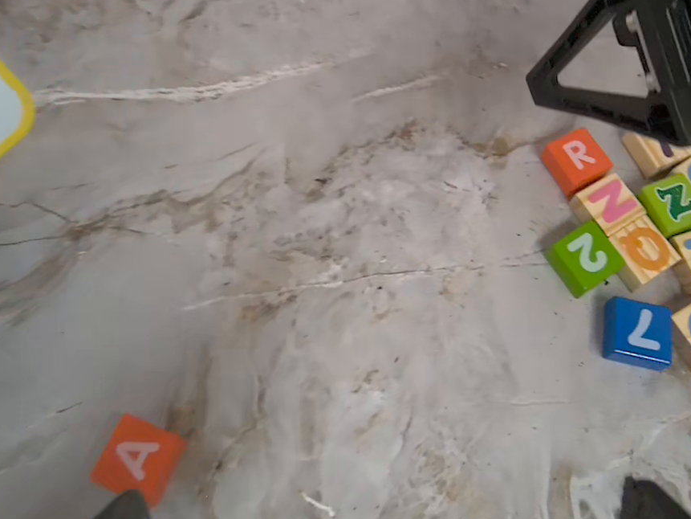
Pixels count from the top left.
Operator: Distance of the point at (80, 286) from the lens? Roughly is fine.
Robot: Approximately 31 centimeters.
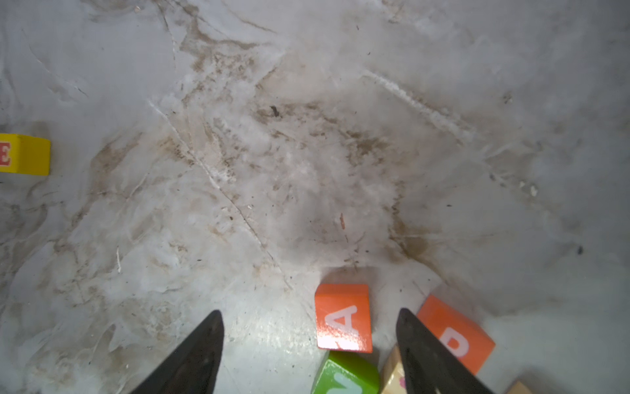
Operator: Distance of the point at (559, 304) from the lens? Roughly is fine.
Robot: Approximately 11 centimeters.
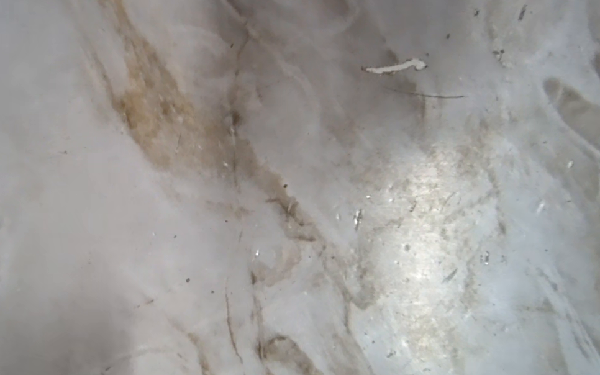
Operator: Distance of the point at (191, 60) from the lens? Roughly is fine.
Robot: Approximately 12 centimeters.
